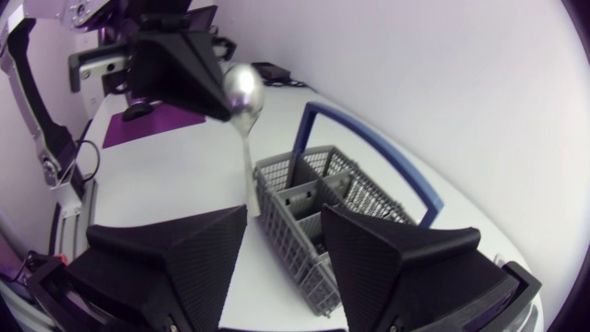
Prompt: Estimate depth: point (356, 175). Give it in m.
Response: 0.326 meters

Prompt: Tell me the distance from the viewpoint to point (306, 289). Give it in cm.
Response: 22.7 centimeters

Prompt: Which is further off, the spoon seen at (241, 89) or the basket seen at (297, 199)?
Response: the basket

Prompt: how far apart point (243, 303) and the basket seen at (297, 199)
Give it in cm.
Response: 17.0 centimeters

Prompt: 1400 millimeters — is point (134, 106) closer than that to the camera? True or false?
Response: true

